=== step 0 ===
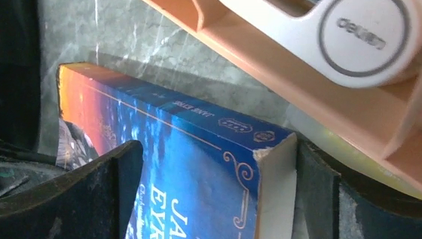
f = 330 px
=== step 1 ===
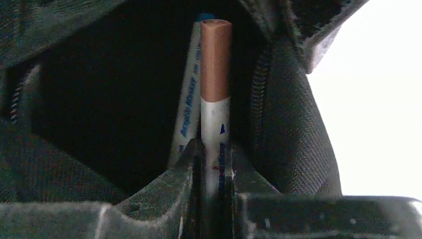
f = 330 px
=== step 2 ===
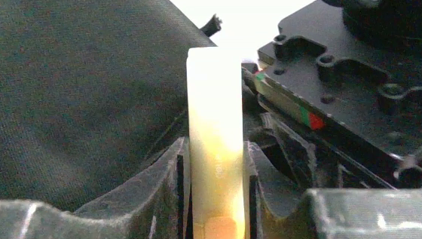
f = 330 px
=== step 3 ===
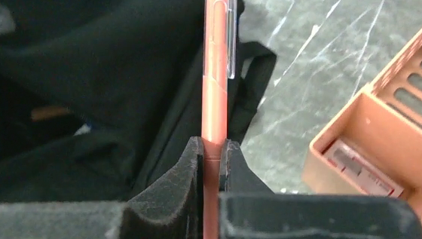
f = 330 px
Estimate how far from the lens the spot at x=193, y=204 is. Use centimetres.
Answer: Around 7.8 cm.
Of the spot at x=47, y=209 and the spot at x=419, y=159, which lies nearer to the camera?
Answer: The spot at x=47, y=209.
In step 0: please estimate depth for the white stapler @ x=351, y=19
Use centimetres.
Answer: Around 7.6 cm.
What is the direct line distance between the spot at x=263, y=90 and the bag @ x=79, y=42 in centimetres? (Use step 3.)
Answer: Around 18.4 cm.
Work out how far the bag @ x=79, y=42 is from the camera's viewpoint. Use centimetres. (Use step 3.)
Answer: Around 26.5 cm.
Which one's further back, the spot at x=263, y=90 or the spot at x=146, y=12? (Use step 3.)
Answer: The spot at x=263, y=90.
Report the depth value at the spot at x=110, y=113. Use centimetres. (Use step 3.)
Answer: Around 28.0 cm.
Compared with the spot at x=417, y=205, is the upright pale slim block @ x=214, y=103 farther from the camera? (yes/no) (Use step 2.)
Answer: Yes.
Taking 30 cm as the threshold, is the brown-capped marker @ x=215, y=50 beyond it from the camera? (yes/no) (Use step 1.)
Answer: No.
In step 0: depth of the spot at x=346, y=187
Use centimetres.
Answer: Around 8.5 cm.
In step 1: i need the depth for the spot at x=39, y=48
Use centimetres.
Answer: Around 11.7 cm.
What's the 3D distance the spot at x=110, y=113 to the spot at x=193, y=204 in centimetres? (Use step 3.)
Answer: Around 21.9 cm.
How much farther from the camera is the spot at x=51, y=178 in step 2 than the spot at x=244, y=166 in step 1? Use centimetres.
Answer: 6.0 cm.
